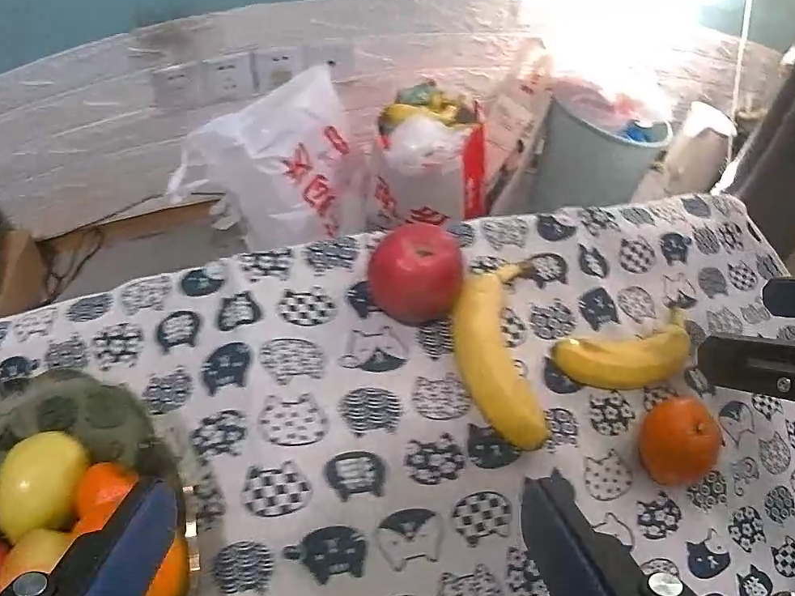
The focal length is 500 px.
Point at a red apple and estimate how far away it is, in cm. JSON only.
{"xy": [414, 283], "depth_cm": 32.5}
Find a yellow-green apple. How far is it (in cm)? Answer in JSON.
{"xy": [40, 478], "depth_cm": 25.6}
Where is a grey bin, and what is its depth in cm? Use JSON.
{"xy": [600, 155], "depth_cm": 72.8}
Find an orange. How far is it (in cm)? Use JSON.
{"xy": [680, 440], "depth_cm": 27.4}
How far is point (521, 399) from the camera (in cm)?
31.2
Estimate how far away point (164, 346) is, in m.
0.353
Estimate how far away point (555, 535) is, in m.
0.093
